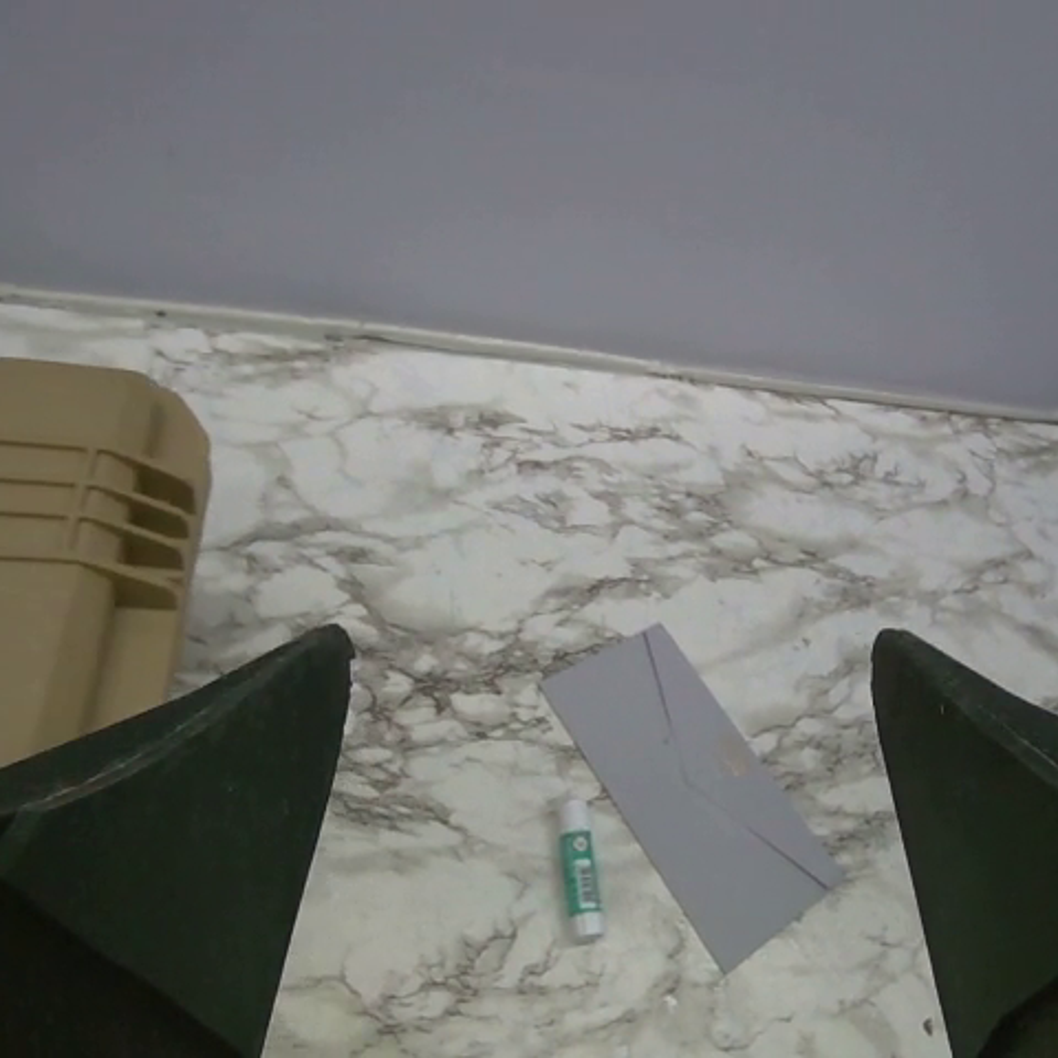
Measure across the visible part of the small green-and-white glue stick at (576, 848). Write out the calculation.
Real span: about 8.4 cm
Endpoints: (570, 796), (588, 940)
Span in pixels = sqrt((588 - 570)^2 + (940 - 796)^2) = 145 px
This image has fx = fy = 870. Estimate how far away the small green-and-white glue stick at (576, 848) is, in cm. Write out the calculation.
Distance from the camera = focal length * real span / span in pixels = 870 * 8.4 / 145 = 50.4 cm
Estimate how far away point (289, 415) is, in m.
0.669
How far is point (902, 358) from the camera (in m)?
0.916
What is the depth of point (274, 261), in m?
0.699
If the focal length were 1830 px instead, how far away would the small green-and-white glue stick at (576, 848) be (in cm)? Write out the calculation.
Distance from the camera = focal length * real span / span in pixels = 1830 * 8.4 / 145 = 106.0 cm
